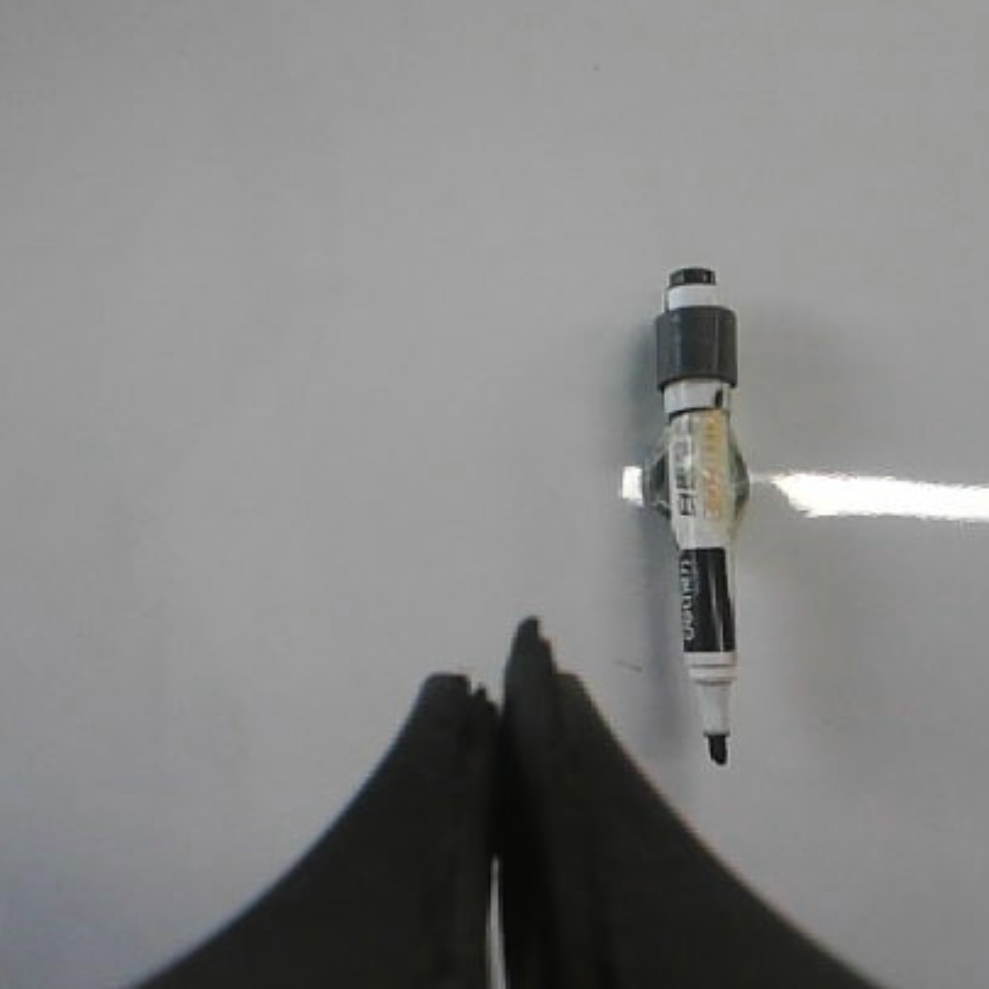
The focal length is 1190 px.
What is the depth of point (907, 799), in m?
0.347
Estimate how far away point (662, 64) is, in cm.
36.5
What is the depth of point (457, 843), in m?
0.087
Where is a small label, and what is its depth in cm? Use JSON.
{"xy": [704, 565], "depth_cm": 33.0}
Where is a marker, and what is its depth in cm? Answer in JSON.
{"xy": [697, 472], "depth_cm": 33.4}
